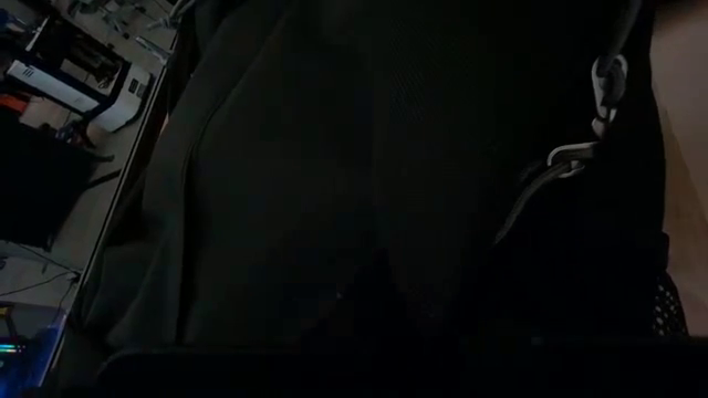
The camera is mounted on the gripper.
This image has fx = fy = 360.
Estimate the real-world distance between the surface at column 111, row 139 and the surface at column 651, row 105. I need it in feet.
12.5
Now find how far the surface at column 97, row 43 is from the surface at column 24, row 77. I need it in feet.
1.9
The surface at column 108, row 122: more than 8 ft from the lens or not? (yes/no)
Yes.
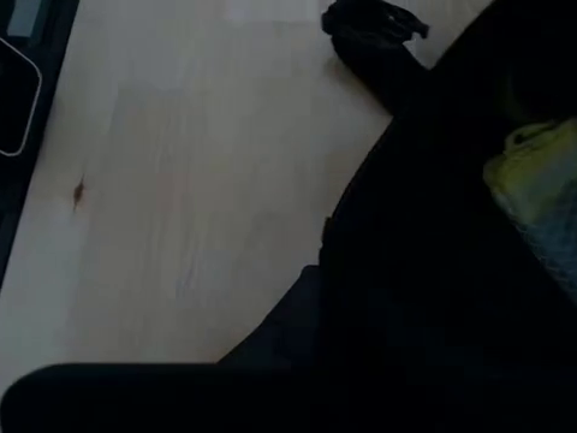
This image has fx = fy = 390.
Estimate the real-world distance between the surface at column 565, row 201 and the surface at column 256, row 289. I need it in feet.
0.3
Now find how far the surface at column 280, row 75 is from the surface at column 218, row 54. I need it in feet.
0.1
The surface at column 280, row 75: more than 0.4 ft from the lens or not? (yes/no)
Yes.
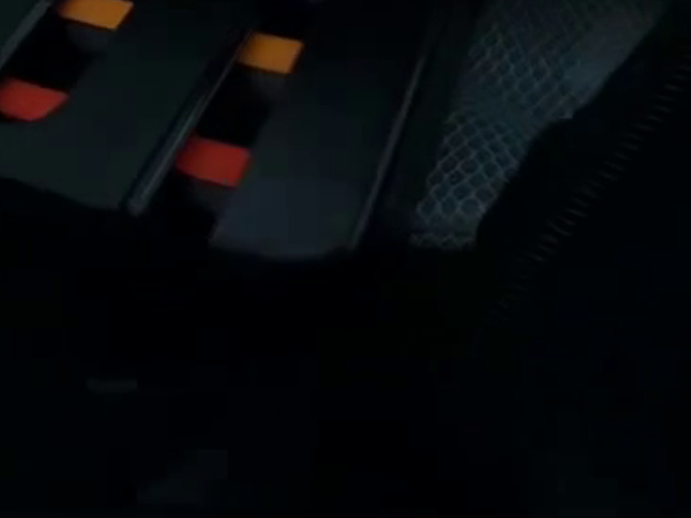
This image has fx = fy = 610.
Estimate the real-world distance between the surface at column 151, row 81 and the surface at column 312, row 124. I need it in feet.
0.1
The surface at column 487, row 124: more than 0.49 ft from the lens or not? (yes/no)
No.
